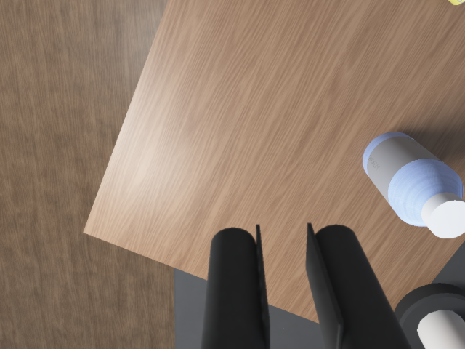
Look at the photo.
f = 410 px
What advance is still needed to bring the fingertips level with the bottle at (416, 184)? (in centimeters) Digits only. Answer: 19.0
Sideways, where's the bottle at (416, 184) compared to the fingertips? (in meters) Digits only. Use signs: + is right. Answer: 0.123
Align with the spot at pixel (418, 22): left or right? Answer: right
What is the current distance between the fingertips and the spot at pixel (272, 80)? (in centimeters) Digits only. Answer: 29.1
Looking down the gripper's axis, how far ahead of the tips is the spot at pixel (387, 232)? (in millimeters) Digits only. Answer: 284
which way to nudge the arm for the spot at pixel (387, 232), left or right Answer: right
